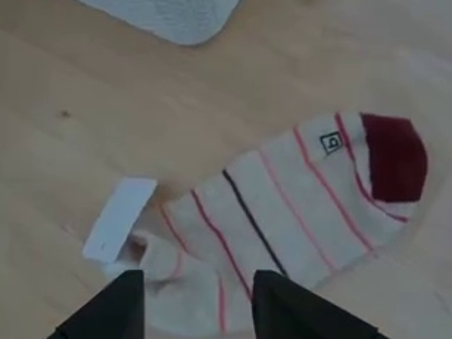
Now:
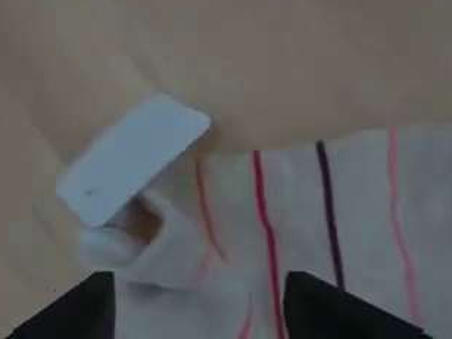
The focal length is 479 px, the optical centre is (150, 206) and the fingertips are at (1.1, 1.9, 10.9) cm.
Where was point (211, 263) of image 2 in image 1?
[186, 260]
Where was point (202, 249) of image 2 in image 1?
[177, 253]
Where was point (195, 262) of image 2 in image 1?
[175, 261]
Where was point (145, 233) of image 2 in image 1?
[141, 257]
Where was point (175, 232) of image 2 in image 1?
[156, 247]
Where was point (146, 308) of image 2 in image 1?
[157, 298]
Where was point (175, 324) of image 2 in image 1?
[179, 306]
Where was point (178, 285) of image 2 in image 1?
[166, 276]
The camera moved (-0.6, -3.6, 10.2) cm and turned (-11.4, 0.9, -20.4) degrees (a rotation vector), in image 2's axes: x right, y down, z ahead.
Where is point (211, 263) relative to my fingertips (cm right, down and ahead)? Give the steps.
Same point in image 1: (186, 260)
Lens distortion: small
With the camera's turn undone = (186, 260) rotated by (11.4, -0.9, 20.4) degrees = (174, 174)
Shift in y = 174 − 263 = -89 px
Pixels from centre = 174 − 206 = -32 px
Depth = (focal length × move down − pixels from centre × move ahead) / shift = (479 × (-3.6) − (-32) × 10.2) / (-89) = (-1724.4 − (-326.4)) / (-89) = -1398 / (-89) = 15.7 cm
Right of the camera = (x − centre x) × depth / focal length = (211 − 150) × 15.7 / 479 = 2.0 cm
Down from the camera = (y − centre y) × depth / focal length = (263 − 206) × 15.7 / 479 = 1.9 cm
From the fingertips = (right, down, depth) − fingertips = (2.0, 1.9, 15.7) − (1.1, 1.9, 10.9) = (0.9, 0.0, 4.8) cm
Is that point where the fingertips would close? no
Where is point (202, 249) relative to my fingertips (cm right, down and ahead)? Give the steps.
Same point in image 1: (177, 253)
Lens distortion: small
With the camera's turn undone = (177, 253) rotated by (11.4, -0.9, 20.4) degrees = (168, 165)
Shift in y = 165 − 249 = -84 px
Pixels from centre = 165 − 206 = -41 px
Depth = (focal length × move down − pixels from centre × move ahead) / shift = (479 × (-3.6) − (-41) × 10.2) / (-84) = (-1724.4 − (-418.2)) / (-84) = -1306.2 / (-84) = 15.6 cm
Right of the camera = (x − centre x) × depth / focal length = (202 − 150) × 15.6 / 479 = 1.7 cm
Down from the camera = (y − centre y) × depth / focal length = (249 − 206) × 15.6 / 479 = 1.4 cm
From the fingertips = (right, down, depth) − fingertips = (1.7, 1.4, 15.6) − (1.1, 1.9, 10.9) = (0.6, -0.5, 4.7) cm
Is that point where the fingertips would close? no
